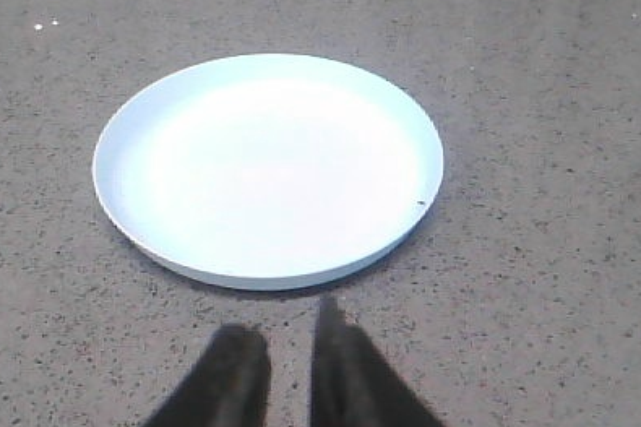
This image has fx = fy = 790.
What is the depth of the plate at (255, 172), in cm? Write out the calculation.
True span ≈ 18.0 cm
Edges: (93, 172), (442, 172)
Apparent span = 442 - 93 = 349 px
Depth = focal length * true span / apparent span = 790 * 18.0 / 349 = 40.7 cm
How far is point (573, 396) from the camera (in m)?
0.329
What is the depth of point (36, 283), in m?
0.380
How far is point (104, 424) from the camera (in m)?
0.322
